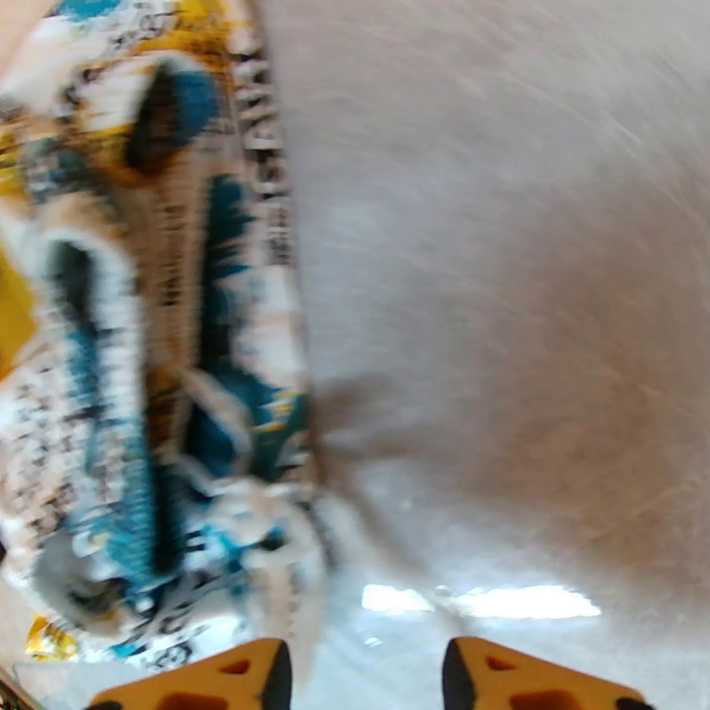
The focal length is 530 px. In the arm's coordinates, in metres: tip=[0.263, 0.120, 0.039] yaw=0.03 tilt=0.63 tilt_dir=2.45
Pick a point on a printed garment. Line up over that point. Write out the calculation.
Printed garment: pixel (103, 298)
Where the gripper would land: (415, 583)
Error right in the picture: about -0.059 m
Error up in the picture: about 0.066 m
Picture right, in the arm's axes = (cos(yaw), sin(yaw)) = (cos(0.03), sin(0.03)) = (1.000, 0.030)
Picture up, in the arm's axes = (-sin(yaw), cos(yaw)) = (-0.030, 1.000)
Move = error right * picture right + error up * picture up = -0.059 * (1.000, 0.030) + 0.066 * (-0.030, 1.000) = (-0.061, 0.064) m
Goal = tip + move = (0.263, 0.120) + (-0.061, 0.064) = (0.202, 0.184) m
Distance to move = sqrt((-0.061)^2 + 0.064^2) = 0.088 m
Already lined up (within 0.02 m)? 0.088 >= 0.02, so no
